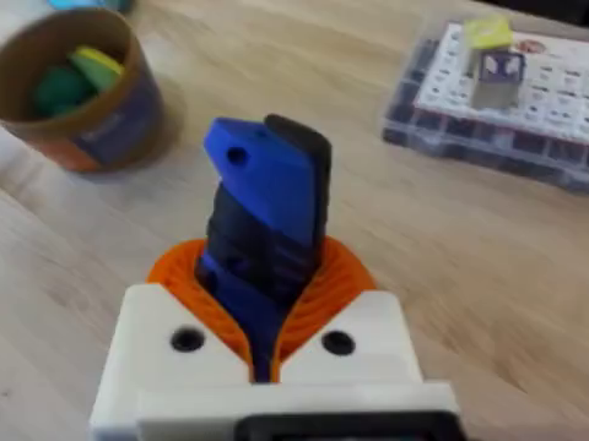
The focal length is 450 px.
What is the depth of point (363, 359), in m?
0.114
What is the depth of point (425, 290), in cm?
32.4
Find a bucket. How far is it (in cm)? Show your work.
Position in the image: (93, 139)
Edge pixels: (6, 129), (145, 60)
Size in pixels = √((145 − 6)² + (129 − 60)²) = 155 px
Real size ≈ 12.4 cm
Distance from the camera = focal length × real size / size in pixels = 450 × 12.4 / 155 = 36.0 cm
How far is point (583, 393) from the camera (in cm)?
28.1
